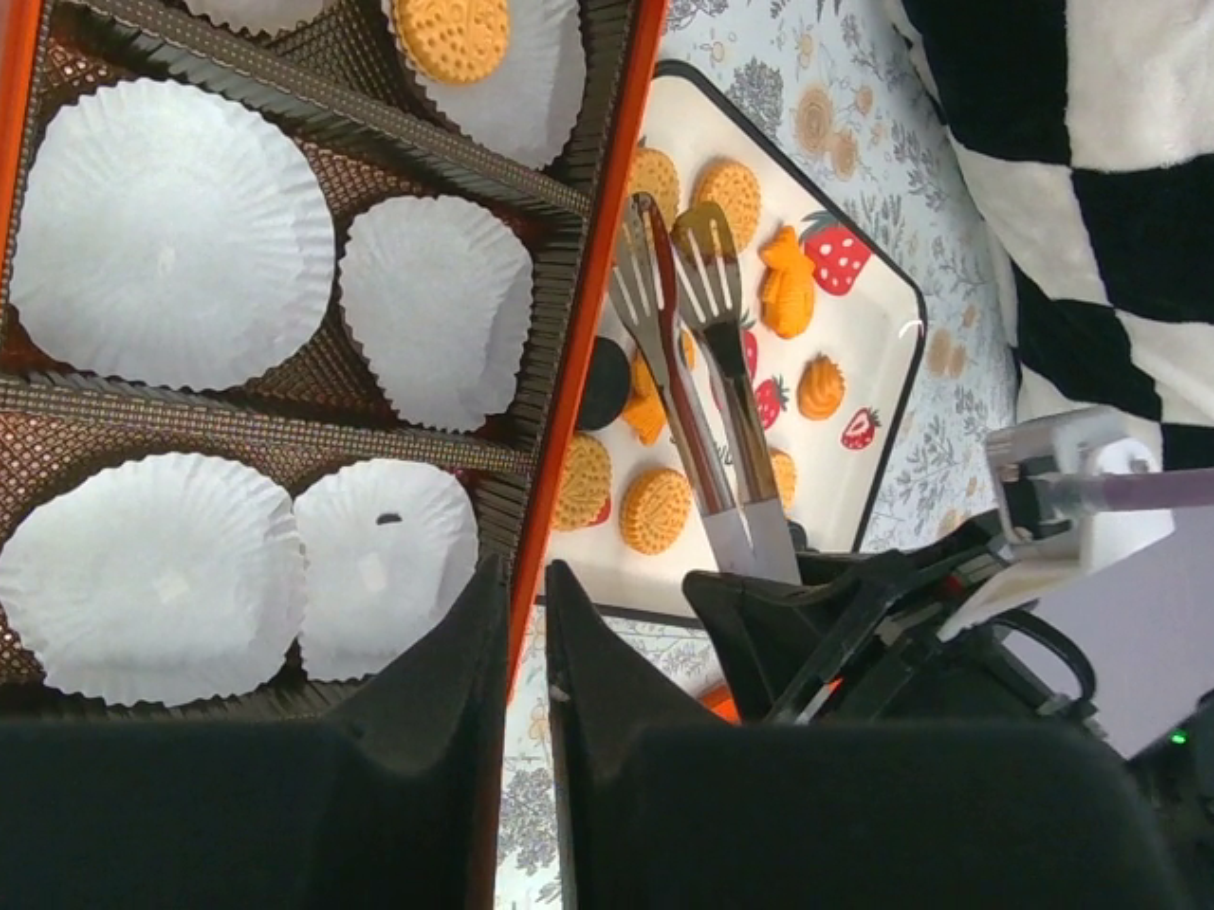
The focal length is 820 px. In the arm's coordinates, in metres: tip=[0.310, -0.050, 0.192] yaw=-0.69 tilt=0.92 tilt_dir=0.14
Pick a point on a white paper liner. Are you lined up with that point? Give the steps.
White paper liner: at (148, 567)
Spot straight below the gripper: (233, 441)
Offset right in the image ≈ -0.018 m
Offset up in the image ≈ -0.049 m
Image right, in the arm's axes = (cos(yaw), sin(yaw)) = (cos(-0.69), sin(-0.69)) = (0.771, -0.637)
Image up, in the arm's axes = (-sin(yaw), cos(yaw)) = (0.637, 0.771)
Move = offset right × image right + offset up × image up = -0.018 × (0.771, -0.637) + (-0.049) × (0.637, 0.771) = (-0.045, -0.026) m
New position = tip + move = (0.310, -0.050) + (-0.045, -0.026) = (0.265, -0.076) m
Distance to move = √((-0.045)² + (-0.026)²) = 0.052 m
Lined up (within 0.02 m)? 0.052 ≥ 0.02, so no
